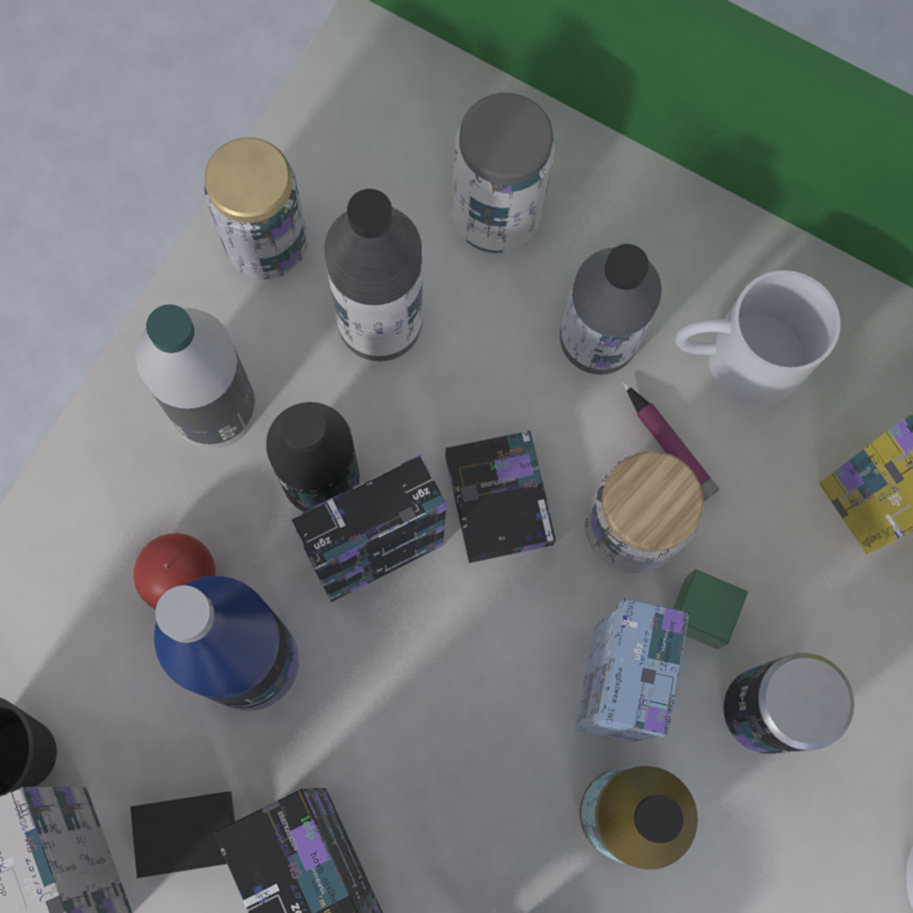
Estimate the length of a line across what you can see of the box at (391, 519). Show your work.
Physical span: about 9.7 cm
Edge pixels: (311, 560), (441, 495)
Span in pixels = sqrt((441 - 311)^2 + (560 - 495)^2) = 145 px
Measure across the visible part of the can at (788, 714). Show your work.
Physical span: about 6.4 cm
Edge pixels: (784, 657), (792, 751)
Span in pixels = sqrt((792 - 784)^2 + (751 - 657)^2) = 94 px
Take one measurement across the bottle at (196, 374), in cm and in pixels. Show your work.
Physical span: about 6.7 cm
Edge pixels: (157, 401), (235, 348)
Span in pixels = sqrt((235 - 157)^2 + (401 - 348)^2) = 94 px
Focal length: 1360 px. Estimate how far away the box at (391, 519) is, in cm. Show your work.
Distance from the camera = focal length * physical span / span in pixels = 1360 * 9.7 / 145 = 91.0 cm
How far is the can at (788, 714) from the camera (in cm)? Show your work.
Distance from the camera = focal length * physical span / span in pixels = 1360 * 6.4 / 94 = 92.6 cm
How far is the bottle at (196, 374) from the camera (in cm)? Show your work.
Distance from the camera = focal length * physical span / span in pixels = 1360 * 6.7 / 94 = 96.9 cm
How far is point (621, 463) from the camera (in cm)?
98.8
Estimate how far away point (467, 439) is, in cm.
109.2
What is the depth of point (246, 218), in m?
1.002
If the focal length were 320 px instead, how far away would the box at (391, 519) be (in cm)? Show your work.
Distance from the camera = focal length * physical span / span in pixels = 320 * 9.7 / 145 = 21.4 cm
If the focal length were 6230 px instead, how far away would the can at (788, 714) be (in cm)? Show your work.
Distance from the camera = focal length * physical span / span in pixels = 6230 * 6.4 / 94 = 424.2 cm
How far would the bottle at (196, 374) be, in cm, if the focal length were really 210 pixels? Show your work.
Distance from the camera = focal length * physical span / span in pixels = 210 * 6.7 / 94 = 15.0 cm
